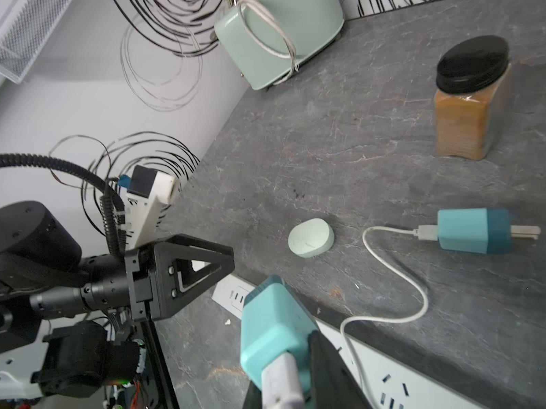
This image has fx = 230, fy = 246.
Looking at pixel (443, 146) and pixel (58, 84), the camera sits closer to pixel (443, 146).
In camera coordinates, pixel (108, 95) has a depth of 54.1 centimetres.
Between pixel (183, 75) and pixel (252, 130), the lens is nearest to pixel (252, 130).
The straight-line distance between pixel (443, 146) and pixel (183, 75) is 63.6 centimetres.
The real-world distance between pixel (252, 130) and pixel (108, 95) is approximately 37.1 centimetres.
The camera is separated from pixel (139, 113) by 59.8 centimetres.
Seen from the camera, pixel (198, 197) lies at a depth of 48.8 centimetres.
